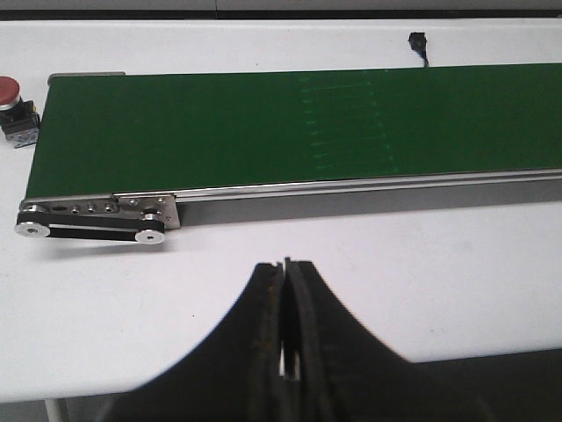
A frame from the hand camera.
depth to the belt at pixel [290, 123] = 44.2 centimetres
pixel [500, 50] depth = 63.4 centimetres
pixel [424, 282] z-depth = 43.6 centimetres
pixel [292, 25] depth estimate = 63.2 centimetres
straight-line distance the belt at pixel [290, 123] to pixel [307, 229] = 11.3 centimetres
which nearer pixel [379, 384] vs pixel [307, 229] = pixel [379, 384]
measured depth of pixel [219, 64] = 58.0 centimetres
